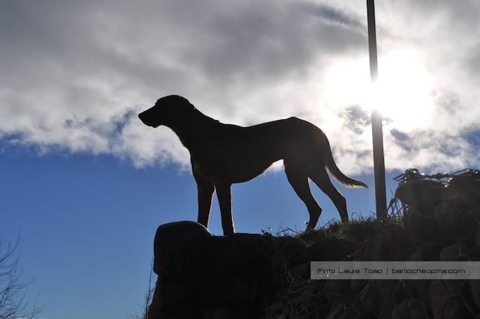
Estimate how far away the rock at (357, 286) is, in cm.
258.8
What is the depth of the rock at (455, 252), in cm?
207.4
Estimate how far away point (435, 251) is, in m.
2.232
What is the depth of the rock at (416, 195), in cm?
240.8
